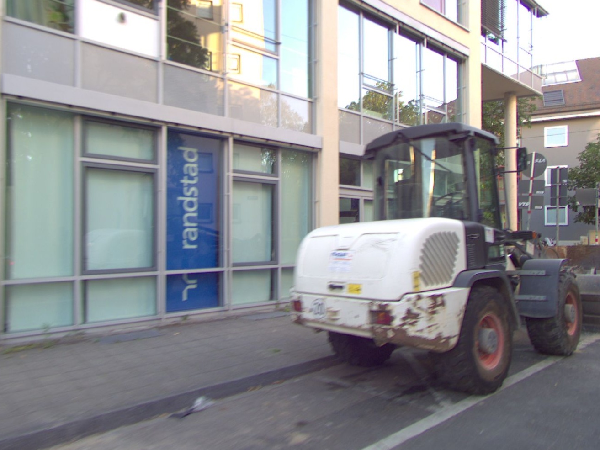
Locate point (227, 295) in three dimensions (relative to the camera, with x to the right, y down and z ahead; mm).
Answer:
(-1261, 1181, 7800)

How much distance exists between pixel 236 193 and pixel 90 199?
2628mm

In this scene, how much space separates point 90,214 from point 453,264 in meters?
4.95

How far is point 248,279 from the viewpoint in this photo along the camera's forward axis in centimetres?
834

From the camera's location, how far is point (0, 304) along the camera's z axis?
17.6 feet

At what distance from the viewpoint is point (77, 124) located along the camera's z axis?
20.0ft

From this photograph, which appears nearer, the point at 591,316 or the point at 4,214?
the point at 4,214

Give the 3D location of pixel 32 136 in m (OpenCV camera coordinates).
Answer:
(-3.63, -1.15, 5.91)

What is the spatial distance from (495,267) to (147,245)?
490 cm

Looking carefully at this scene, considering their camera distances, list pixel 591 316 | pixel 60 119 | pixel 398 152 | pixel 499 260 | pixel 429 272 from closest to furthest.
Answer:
1. pixel 429 272
2. pixel 499 260
3. pixel 398 152
4. pixel 60 119
5. pixel 591 316

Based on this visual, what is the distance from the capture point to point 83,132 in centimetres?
616

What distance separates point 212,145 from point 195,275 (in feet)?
7.24

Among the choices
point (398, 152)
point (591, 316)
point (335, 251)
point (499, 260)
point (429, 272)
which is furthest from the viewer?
point (591, 316)

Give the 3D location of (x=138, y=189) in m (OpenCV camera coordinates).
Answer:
(-2.52, -0.53, 6.92)

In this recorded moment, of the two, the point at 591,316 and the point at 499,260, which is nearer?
the point at 499,260

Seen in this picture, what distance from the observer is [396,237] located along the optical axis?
4087 mm

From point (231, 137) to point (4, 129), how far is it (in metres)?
3.45

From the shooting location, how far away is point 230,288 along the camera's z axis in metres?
7.72

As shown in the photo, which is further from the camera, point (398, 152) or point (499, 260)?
point (398, 152)

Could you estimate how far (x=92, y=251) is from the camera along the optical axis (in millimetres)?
6393

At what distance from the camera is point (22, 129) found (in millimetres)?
5817

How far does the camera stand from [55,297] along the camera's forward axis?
19.8 ft

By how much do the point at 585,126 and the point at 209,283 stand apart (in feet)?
120
